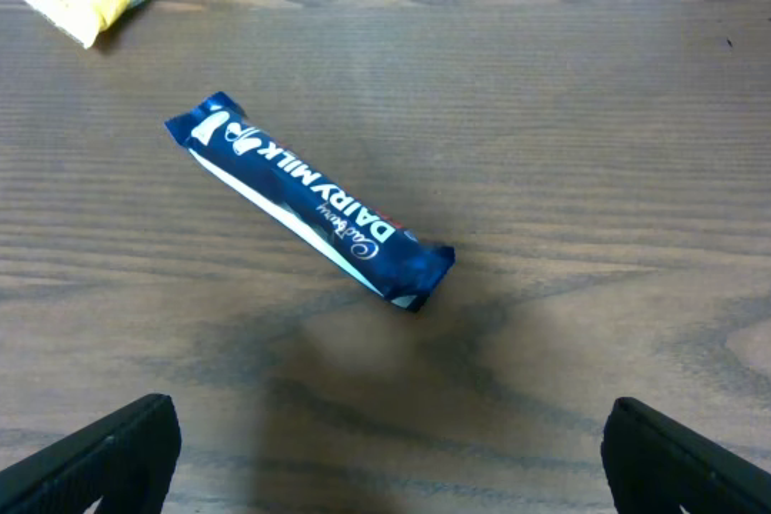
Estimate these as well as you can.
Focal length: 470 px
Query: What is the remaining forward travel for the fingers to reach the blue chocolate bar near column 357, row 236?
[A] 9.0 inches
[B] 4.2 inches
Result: [B]
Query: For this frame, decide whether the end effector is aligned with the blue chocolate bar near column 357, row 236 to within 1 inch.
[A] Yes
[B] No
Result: [A]
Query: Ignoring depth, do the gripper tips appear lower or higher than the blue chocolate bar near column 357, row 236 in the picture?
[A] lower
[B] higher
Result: [A]
